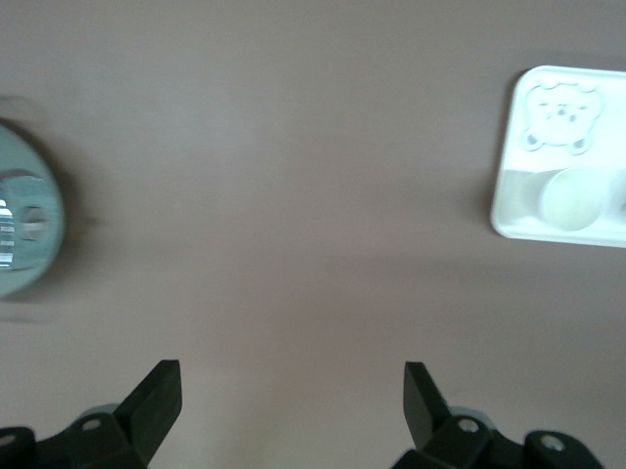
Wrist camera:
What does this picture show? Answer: It shows a mostly empty greyish surface with a pale bear-decorated tray on the right, part of a round blue-green object on the left, and my black gripper fingers at the bottom.
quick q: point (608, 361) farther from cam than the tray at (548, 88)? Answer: Yes.
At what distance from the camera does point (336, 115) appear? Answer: 0.496 m or so.
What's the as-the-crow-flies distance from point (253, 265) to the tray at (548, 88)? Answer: It comes to 0.453 m.
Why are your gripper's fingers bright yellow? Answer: They aren't yellow; my gripper's fingers are black.
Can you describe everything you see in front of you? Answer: I'm looking at a plain greyish surface with a pale, rounded-corner tray at the right edge, which has a bear design and a round pale shape on it. At the left edge is part of a round, pale blue-green object with a shiny ribbed section. The two black fingers of my gripper show at the bottom.
